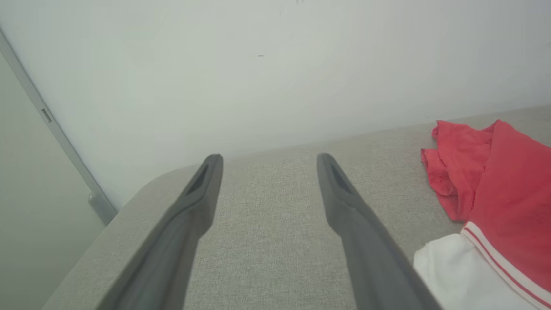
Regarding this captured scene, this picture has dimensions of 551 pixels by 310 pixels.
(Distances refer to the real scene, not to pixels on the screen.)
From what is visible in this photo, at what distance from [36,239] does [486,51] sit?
115.7cm

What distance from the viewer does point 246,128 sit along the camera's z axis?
63.7 centimetres

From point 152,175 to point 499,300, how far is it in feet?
2.59

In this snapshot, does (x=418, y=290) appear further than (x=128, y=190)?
No

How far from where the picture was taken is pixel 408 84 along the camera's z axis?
55.3 cm

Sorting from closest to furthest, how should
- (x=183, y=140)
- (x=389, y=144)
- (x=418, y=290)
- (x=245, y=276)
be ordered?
(x=418, y=290) < (x=245, y=276) < (x=389, y=144) < (x=183, y=140)

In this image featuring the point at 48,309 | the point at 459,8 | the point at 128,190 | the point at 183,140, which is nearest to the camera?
the point at 48,309

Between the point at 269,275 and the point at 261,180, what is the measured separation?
164 millimetres

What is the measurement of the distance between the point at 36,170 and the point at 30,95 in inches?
7.63

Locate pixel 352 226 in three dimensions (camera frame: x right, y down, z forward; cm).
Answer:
(2.3, 2.1, 7.2)

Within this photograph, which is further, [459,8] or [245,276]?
[459,8]

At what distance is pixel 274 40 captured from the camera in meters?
0.53

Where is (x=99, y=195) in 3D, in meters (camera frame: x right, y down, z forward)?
(-0.574, 0.131, 0.774)

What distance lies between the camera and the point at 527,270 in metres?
0.18

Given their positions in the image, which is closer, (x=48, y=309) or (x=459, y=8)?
(x=48, y=309)

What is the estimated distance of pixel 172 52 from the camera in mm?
551

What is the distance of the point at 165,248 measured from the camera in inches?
2.61

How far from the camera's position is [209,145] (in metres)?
0.67

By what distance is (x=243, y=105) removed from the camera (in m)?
0.61

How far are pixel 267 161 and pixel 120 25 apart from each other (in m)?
0.47

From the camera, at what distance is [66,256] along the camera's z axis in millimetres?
642

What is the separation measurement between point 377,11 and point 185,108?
503 mm

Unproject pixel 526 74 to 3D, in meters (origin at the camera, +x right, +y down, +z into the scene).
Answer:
(0.596, -0.190, 0.521)
